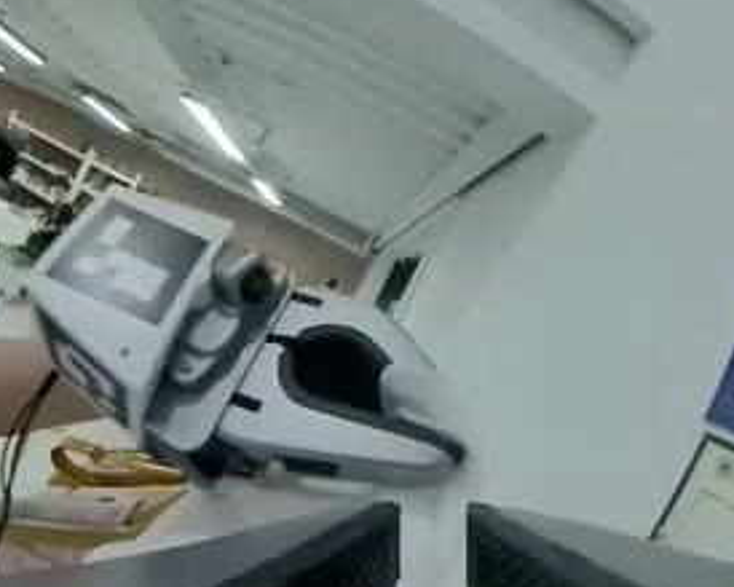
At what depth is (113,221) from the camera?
0.557 feet

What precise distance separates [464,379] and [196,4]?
227.5cm

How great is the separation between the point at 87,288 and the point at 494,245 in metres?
1.211

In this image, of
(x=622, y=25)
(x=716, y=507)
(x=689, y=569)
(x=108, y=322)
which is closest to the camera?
(x=689, y=569)

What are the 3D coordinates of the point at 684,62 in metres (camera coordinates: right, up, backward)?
(0.598, 0.461, -0.580)

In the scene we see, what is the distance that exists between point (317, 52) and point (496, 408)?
1881 mm

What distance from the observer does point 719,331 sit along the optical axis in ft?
1.040

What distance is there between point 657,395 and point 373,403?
0.353m

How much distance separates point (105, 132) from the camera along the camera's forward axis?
6.114m

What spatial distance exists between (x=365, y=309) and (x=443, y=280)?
1517 millimetres

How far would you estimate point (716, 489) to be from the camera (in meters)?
0.246

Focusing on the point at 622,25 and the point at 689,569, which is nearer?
the point at 689,569

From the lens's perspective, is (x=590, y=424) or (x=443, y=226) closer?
(x=590, y=424)

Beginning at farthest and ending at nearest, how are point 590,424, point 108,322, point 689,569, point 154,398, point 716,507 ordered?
point 590,424 → point 716,507 → point 154,398 → point 108,322 → point 689,569

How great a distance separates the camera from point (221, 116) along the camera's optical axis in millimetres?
2534

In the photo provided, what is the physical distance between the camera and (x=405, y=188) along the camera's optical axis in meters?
3.261

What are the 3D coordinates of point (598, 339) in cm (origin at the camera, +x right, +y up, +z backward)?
(33.0, -6.5, -51.8)

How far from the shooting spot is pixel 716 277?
1.145ft

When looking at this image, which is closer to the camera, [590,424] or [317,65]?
[590,424]

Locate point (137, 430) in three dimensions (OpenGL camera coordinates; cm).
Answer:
(-10.0, -5.7, -16.1)

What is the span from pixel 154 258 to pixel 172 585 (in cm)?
14.2

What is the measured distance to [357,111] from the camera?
7.500 ft

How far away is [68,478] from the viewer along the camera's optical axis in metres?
0.367
